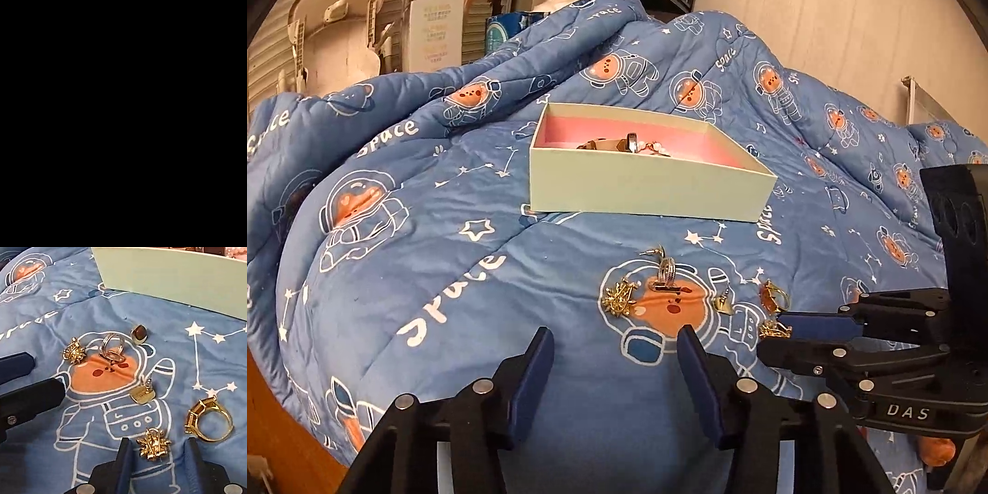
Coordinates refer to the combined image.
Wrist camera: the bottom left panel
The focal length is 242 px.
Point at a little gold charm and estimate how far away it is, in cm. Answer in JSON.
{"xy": [143, 394], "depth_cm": 14.4}
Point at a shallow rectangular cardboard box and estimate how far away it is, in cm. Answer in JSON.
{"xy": [209, 286], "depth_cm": 16.7}
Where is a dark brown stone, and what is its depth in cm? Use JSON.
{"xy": [139, 333], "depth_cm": 17.6}
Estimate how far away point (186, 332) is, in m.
0.173
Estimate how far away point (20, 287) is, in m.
0.263
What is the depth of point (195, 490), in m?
0.086
